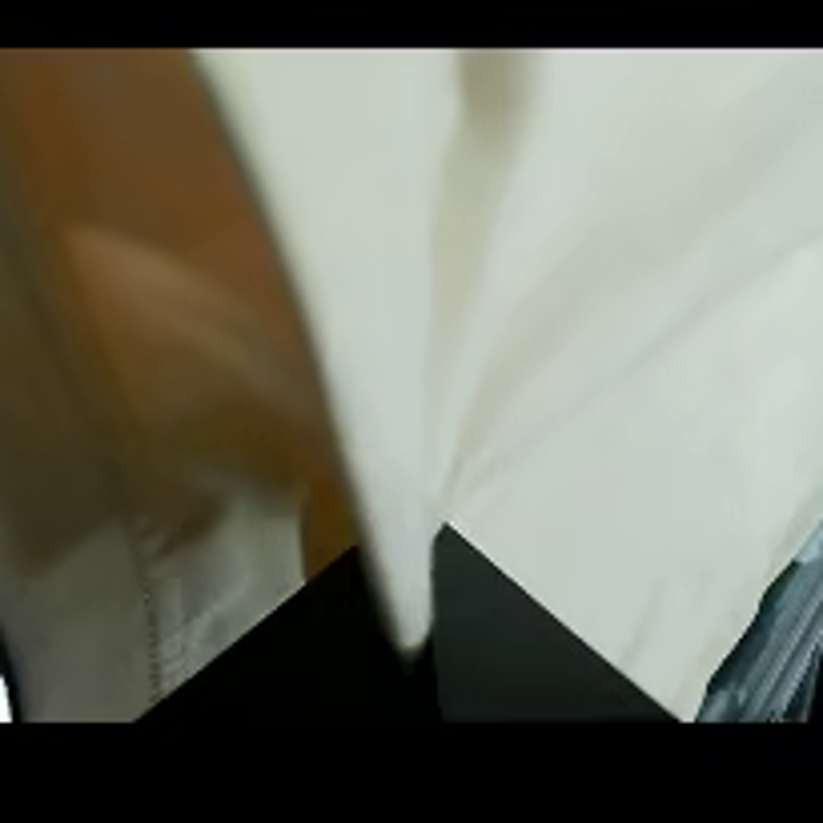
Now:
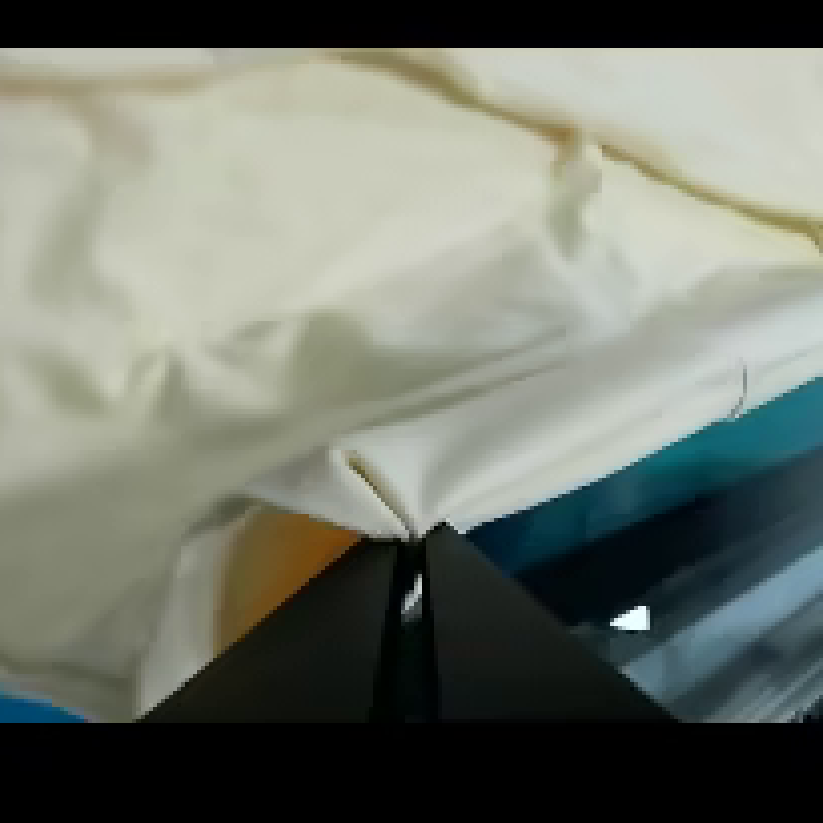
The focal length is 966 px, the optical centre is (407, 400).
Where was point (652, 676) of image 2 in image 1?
[723, 703]
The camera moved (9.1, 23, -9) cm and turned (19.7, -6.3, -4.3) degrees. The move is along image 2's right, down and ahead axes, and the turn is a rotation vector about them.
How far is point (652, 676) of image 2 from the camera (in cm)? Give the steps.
Match in image 1: (723, 703)
Lens distortion: small
With the camera's turn undone = (723, 703) rotated by (-19.7, 6.3, 4.3) degrees = (883, 1196)
Shift in y = 1196 − 676 = 520 px
Pixels from centre = 1196 − 400 = 796 px
Depth = (focal length × move down − pixels from centre × move ahead) / shift = (966 × 23 − 796 × (-9)) / 520 = (22218 − (-7164)) / 520 = 29382 / 520 = 56.5 cm
